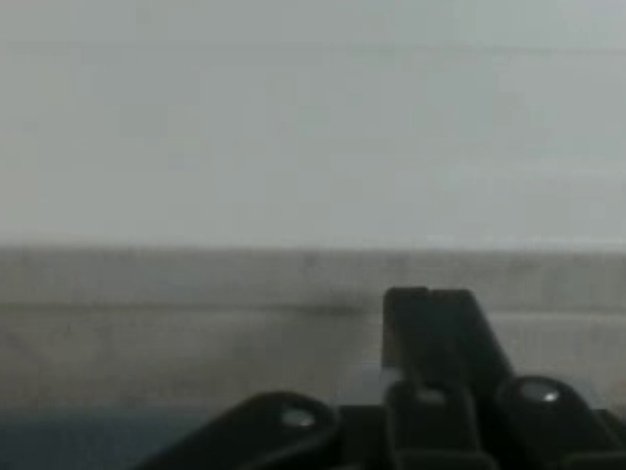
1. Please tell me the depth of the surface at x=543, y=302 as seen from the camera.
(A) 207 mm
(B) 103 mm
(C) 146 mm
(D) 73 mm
(A)
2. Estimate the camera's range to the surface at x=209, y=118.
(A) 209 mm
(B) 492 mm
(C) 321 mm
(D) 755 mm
(A)
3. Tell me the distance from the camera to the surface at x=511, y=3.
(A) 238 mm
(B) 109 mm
(A)
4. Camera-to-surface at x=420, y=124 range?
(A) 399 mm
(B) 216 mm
(B)
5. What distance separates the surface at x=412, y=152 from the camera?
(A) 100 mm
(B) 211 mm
(B)
